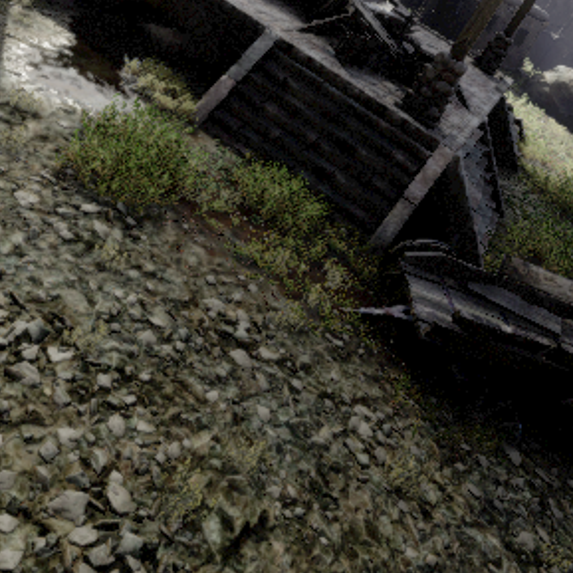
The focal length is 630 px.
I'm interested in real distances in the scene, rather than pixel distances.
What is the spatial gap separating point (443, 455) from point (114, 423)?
3634mm

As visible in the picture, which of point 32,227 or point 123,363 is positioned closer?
point 123,363

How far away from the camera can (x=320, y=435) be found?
6518 mm

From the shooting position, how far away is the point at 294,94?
10639 millimetres

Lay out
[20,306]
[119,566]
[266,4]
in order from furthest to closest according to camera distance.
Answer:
1. [266,4]
2. [20,306]
3. [119,566]

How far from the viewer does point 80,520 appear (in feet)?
15.5

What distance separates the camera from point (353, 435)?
266 inches

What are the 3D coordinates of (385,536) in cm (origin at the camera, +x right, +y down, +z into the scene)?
(87, 213, 603)

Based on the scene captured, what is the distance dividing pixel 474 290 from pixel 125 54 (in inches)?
288

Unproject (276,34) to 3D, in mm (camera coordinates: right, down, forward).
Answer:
(-173, -4513, 10736)

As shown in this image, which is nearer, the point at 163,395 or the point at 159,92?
the point at 163,395

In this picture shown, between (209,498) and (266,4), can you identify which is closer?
(209,498)

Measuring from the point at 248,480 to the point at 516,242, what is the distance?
8.97 metres

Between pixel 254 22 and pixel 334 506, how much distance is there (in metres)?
8.26

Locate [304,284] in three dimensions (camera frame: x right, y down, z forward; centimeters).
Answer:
(22, -8, 812)

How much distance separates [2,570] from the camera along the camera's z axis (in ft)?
14.0

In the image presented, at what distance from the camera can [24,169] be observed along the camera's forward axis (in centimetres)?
724

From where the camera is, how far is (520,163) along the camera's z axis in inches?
740

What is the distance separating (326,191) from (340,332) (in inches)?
123

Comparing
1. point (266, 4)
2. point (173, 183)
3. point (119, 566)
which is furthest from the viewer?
point (266, 4)

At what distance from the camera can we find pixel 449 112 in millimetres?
12832

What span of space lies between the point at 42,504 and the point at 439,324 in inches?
179

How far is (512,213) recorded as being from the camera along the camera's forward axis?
14.8m
